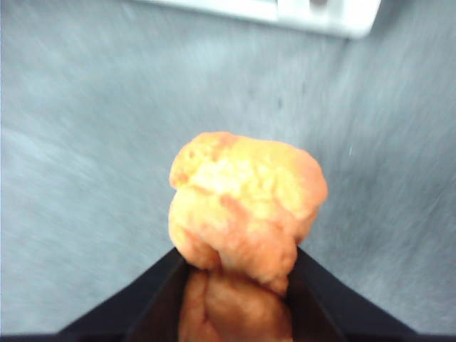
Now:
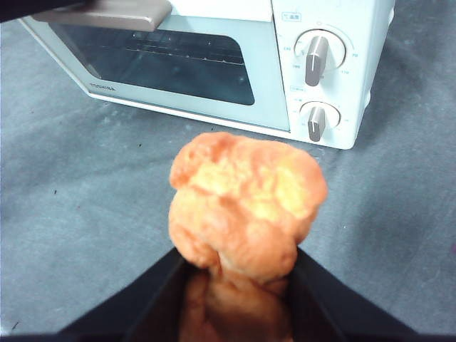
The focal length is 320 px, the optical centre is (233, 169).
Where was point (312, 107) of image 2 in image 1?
out of view
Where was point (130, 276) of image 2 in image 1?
[57, 224]
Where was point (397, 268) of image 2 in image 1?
[422, 204]
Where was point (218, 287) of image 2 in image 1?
moved
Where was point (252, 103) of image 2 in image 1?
out of view
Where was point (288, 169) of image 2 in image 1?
moved
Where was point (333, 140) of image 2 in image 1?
[342, 20]
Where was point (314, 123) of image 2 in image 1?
out of view
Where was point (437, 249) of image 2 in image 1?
out of view
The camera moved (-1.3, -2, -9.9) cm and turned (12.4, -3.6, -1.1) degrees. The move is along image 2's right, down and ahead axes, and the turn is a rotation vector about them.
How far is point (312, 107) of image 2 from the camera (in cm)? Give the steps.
Match in image 1: out of view, so can't triangulate
Estimated depth ≈ 28.7 cm
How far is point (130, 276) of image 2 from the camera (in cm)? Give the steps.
Match in image 1: (57, 224)
Lens distortion: small
Without the rotation = (57, 224) rotated by (-12.4, 3.6, 1.1) degrees = (71, 293)
Shift in x = 71 − 130 = -59 px
Pixels from centre = 71 − 233 = -162 px
Depth = (focal length × move right − pixels from centre × move ahead) / shift = (320 × (-1.3) − (-162) × (-9.9)) / (-59) = (-416 − 1603.8) / (-59) = -2019.8 / (-59) = 34.2 cm
